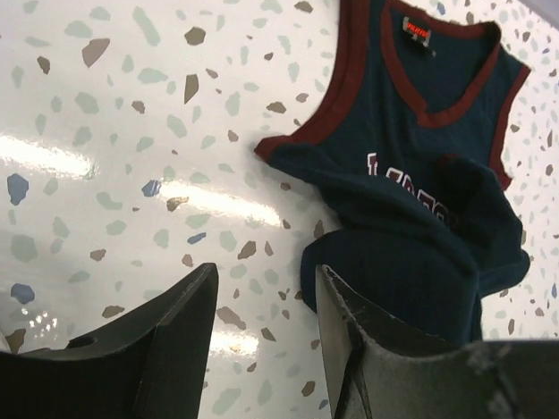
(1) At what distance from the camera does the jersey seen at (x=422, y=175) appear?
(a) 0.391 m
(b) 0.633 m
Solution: (a)
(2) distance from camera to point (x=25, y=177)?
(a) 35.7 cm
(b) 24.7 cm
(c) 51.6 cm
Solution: (b)
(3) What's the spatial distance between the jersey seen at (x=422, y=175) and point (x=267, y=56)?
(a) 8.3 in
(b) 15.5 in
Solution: (a)
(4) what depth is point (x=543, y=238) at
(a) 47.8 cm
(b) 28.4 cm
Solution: (a)
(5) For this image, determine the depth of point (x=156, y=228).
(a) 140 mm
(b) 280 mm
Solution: (b)
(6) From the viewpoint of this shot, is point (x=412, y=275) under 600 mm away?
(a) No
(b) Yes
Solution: (b)
